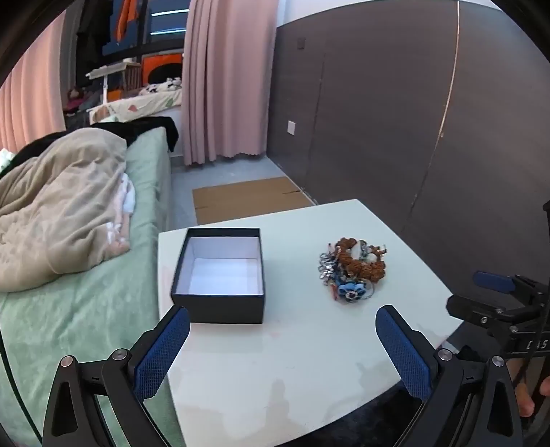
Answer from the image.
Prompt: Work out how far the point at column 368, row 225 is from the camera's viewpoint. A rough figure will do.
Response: Roughly 43 centimetres from the viewpoint.

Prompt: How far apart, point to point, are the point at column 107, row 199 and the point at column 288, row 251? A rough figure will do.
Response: roughly 43 centimetres

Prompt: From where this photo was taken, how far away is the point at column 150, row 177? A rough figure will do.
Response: It's 59 centimetres away.

